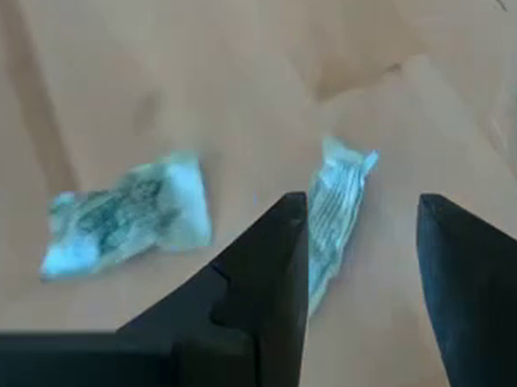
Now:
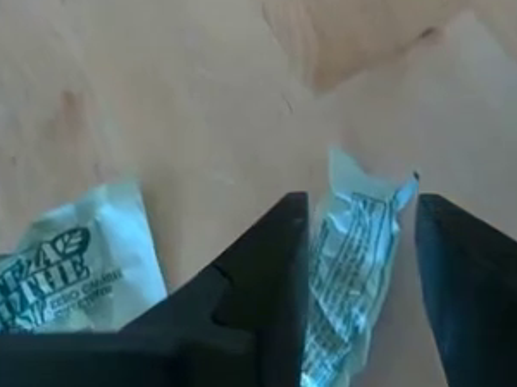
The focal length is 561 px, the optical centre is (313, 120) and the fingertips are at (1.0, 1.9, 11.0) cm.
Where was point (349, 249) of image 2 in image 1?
[333, 197]
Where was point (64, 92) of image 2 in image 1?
[145, 93]
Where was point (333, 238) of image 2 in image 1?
[323, 190]
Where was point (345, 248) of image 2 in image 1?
[330, 196]
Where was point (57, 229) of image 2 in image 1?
[139, 180]
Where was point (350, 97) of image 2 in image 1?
[341, 105]
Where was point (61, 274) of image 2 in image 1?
[141, 208]
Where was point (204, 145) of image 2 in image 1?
[240, 131]
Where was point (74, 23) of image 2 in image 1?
[154, 48]
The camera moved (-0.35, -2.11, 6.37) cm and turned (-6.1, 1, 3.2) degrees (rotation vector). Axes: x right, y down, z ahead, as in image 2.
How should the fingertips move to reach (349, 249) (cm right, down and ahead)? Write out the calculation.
In image 1: (333, 197)
Lens distortion: small
Corrected for the turn = (333, 197) rotated by (6.1, -1, -3.2) degrees = (326, 136)
Disparity in y = 136 − 249 = -113 px
Pixels from centre = 136 − 120 = 16 px
Depth = (focal length × move down − pixels from centre × move ahead) / disparity = (561 × (-2.11) − 16 × 6.37) / (-113) = (-1183.71 − 101.92) / (-113) = -1285.63 / (-113) = 11.4 cm
Right of the camera = (x − centre x) × depth / focal length = (349 − 313) × 11.4 / 561 = 0.7 cm
Down from the camera = (y − centre y) × depth / focal length = (249 − 120) × 11.4 / 561 = 2.6 cm
From the fingertips = (right, down, depth) − fingertips = (0.7, 2.6, 11.4) − (1.0, 1.9, 11.0) = (-0.3, 0.7, 0.4) cm
Between the fingers? yes
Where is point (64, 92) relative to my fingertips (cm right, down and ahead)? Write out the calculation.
In image 1: (145, 93)
Lens distortion: small
Corrected for the turn = (145, 93) rotated by (6.1, -1, -3.2) degrees = (130, 42)
Disparity in x = 130 − 64 = 66 px
Pixels from centre = 130 − 313 = -183 px
Depth = (focal length × move right − pixels from centre × move ahead) / disparity = (561 × (-0.35) − (-183) × 6.37) / 66 = (-196.35 − (-1165.71)) / 66 = 969.36 / 66 = 14.7 cm
Right of the camera = (x − centre x) × depth / focal length = (64 − 313) × 14.7 / 561 = -6.5 cm
Down from the camera = (y − centre y) × depth / focal length = (92 − 120) × 14.7 / 561 = -0.7 cm
From the fingertips = (right, down, depth) − fingertips = (-6.5, -0.7, 14.7) − (1.0, 1.9, 11.0) = (-7.5, -2.6, 3.7) cm
Between the fingers? no
